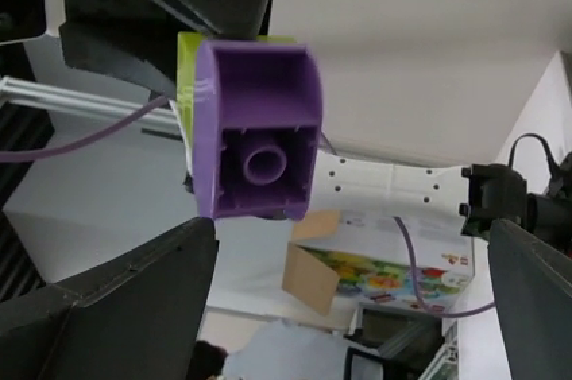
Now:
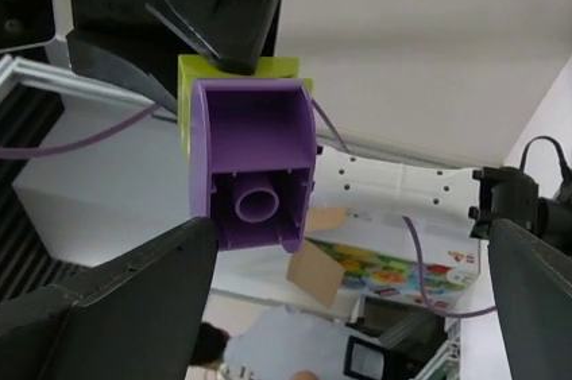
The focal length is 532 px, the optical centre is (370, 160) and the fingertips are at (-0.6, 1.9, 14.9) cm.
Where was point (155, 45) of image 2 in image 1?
[149, 37]
